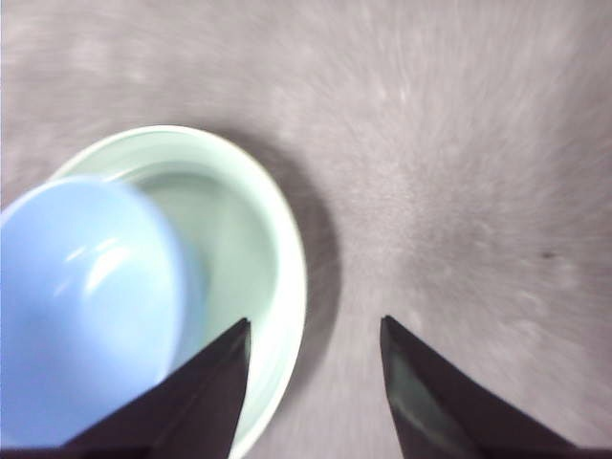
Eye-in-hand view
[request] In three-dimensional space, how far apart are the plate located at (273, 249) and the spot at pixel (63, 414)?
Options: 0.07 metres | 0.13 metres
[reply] 0.13 metres
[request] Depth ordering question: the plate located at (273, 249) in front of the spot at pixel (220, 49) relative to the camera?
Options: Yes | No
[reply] Yes
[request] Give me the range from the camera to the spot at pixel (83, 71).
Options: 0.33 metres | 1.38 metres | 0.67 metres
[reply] 0.33 metres
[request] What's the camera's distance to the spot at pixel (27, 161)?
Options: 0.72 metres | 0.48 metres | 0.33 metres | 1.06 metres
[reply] 0.33 metres
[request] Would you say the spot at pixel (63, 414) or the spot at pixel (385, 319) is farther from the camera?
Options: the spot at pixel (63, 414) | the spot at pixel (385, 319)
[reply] the spot at pixel (63, 414)
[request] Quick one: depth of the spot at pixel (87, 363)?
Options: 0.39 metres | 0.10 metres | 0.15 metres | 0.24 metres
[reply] 0.24 metres
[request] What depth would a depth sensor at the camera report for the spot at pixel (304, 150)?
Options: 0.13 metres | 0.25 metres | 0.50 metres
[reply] 0.25 metres
